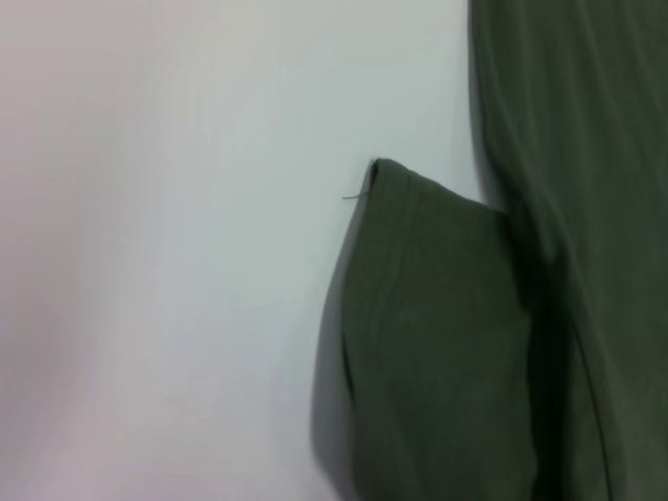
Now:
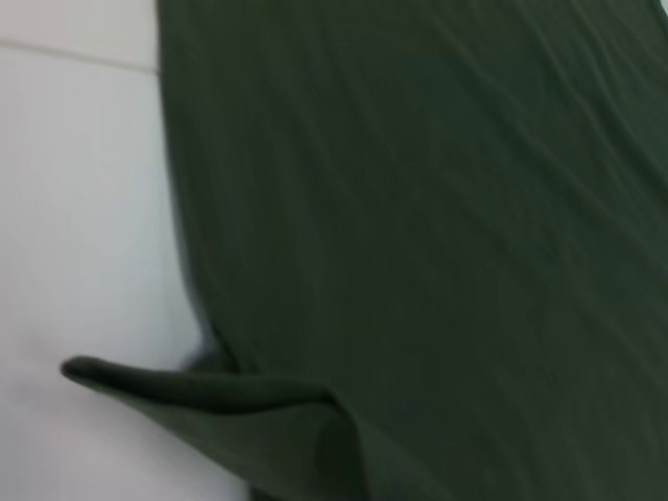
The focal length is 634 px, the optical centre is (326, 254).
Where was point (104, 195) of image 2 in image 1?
[412, 23]
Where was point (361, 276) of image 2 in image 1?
[624, 197]
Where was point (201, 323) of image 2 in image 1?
[482, 178]
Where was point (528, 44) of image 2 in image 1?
out of view
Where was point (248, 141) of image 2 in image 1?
[539, 28]
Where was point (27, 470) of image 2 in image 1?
[323, 246]
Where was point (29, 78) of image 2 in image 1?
out of view
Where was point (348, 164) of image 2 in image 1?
[620, 88]
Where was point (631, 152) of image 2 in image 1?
out of view
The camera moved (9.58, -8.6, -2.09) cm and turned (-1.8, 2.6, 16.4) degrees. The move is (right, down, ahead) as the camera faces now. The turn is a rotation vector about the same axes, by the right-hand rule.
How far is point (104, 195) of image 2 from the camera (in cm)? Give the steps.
Same point in image 1: (412, 23)
Lens distortion: small
Corrected for the turn = (412, 23) rotated by (1.8, -2.6, -16.4) degrees = (312, -10)
Disparity in x = 312 - 104 = 208 px
Pixels from centre = 312 - 326 = -14 px
Depth = (focal length × move right - pixels from centre × move ahead) / disparity = (634 × 9.58 - (-14) × (-2.09)) / 208 = (6073.72 - 29.26) / 208 = 6044.46 / 208 = 29.1 cm
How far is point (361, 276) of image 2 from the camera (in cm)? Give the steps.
Same point in image 1: (624, 197)
Lens distortion: small
Corrected for the turn = (624, 197) rotated by (1.8, -2.6, -16.4) degrees = (561, 102)
Disparity in x = 561 - 361 = 200 px
Pixels from centre = 561 - 326 = 235 px
Depth = (focal length × move right - pixels from centre × move ahead) / disparity = (634 × 9.58 - 235 × (-2.09)) / 200 = (6073.72 - (-491.15)) / 200 = 6564.87 / 200 = 32.8 cm
